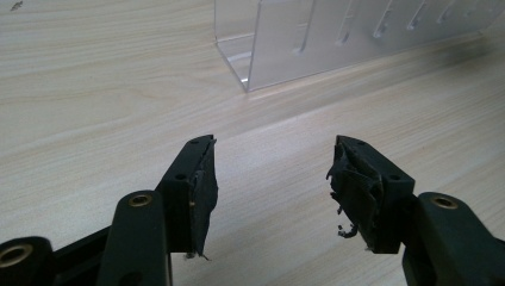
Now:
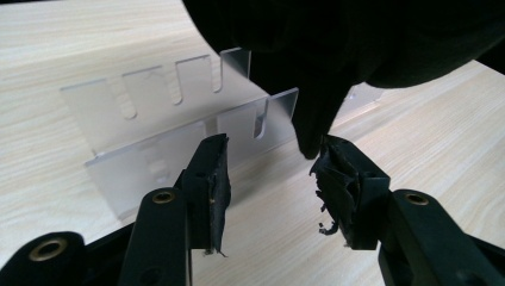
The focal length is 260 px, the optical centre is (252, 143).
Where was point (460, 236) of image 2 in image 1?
on the gripper
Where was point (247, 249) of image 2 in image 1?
[362, 132]
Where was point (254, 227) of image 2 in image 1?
[366, 117]
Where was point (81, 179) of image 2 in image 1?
[204, 58]
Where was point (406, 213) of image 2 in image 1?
on the gripper
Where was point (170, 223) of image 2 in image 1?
on the gripper
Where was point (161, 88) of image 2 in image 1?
out of view
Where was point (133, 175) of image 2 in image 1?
[280, 36]
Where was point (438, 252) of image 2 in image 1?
on the gripper
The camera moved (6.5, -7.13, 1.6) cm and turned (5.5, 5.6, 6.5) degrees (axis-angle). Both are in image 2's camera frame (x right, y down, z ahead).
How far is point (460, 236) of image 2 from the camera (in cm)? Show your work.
Match in image 1: it moves with the camera, so can't triangulate
Depth by eye ≈ 5.7 cm
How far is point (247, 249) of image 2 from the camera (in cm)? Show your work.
Match in image 1: (362, 132)
Lens distortion: small
Without the rotation = (362, 132) rotated by (-5.5, -5.6, -6.5) degrees = (333, 146)
Disparity in y = 146 - 249 = -103 px
Pixels from centre = 146 - 143 = 3 px
Depth = (focal length · move down - pixels from centre · move ahead) / disparity = (260 · (-7.13) - 3 · 1.6) / (-103) = (-1853.8 - 4.8) / (-103) = -1858.6 / (-103) = 18.0 cm
